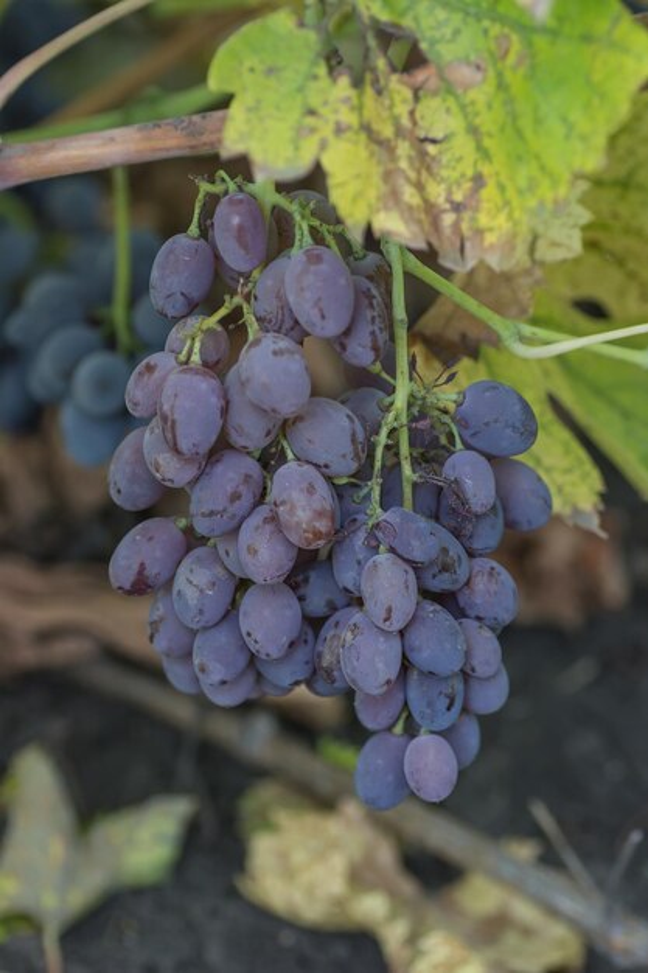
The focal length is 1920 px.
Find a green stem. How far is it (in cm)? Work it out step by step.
Pixel: (400, 369)
Opposite edges: (393, 244), (409, 509)
Size in pixels = √((409 − 393)² + (509 − 244)²) = 265 px
True size ≈ 7.2 cm
Distance from the camera = focal length × true size / size in pixels = 1920 × 7.2 / 265 = 52.2 cm
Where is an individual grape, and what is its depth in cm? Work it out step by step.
Pixel: (191, 409)
Opposite edges: (190, 456), (193, 366)
Size in pixels = √((193 − 190)² + (456 − 366)²) = 90 px
True size ≈ 2.4 cm
Distance from the camera = focal length × true size / size in pixels = 1920 × 2.4 / 90 = 51.2 cm
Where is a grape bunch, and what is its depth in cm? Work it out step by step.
Pixel: (319, 498)
Opposite edges: (216, 209), (435, 801)
Size in pixels = √((435 − 216)² + (801 − 209)²) = 631 px
True size ≈ 17.4 cm
Distance from the camera = focal length × true size / size in pixels = 1920 × 17.4 / 631 = 52.9 cm
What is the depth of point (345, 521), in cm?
53.3
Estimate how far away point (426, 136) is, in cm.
53.6
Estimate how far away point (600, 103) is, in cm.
52.2
